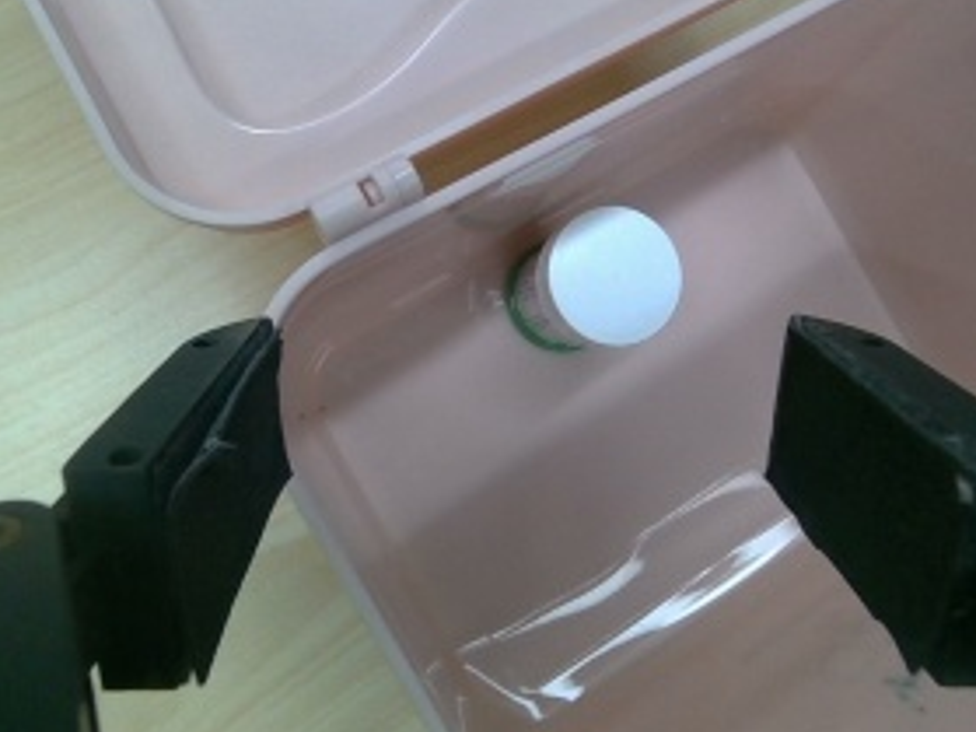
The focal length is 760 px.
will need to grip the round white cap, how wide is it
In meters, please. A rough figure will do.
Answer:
0.04
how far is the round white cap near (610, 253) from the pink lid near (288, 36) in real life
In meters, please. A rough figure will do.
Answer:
0.10
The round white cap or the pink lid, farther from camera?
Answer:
round white cap
